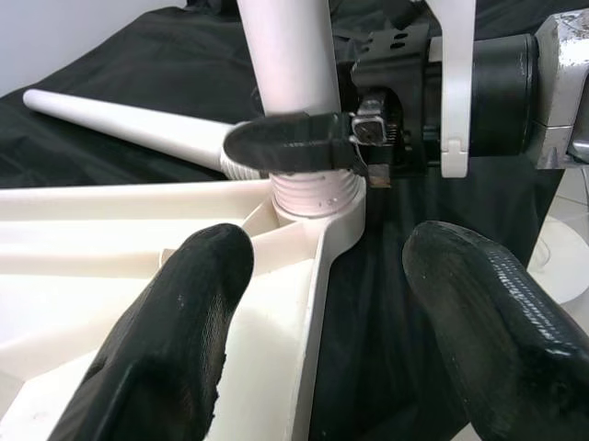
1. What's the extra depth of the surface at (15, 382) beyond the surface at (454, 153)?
4.8 centimeters
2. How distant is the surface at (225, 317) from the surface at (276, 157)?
10.6 centimeters
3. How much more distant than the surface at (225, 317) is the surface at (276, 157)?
9.4 centimeters
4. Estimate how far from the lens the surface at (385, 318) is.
20.1 centimeters
